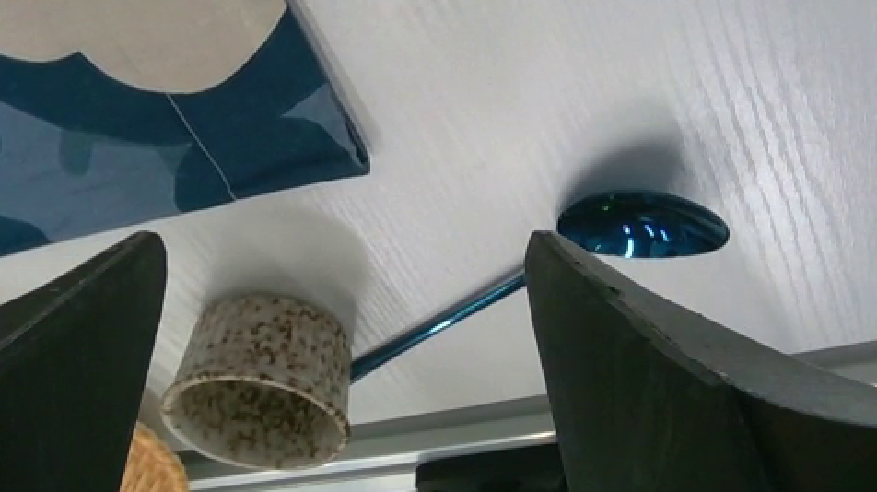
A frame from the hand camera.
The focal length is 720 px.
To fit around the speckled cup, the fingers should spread 6.5 centimetres.
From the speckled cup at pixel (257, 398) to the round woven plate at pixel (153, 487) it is 11.0 centimetres.
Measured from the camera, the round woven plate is 36.9 centimetres away.
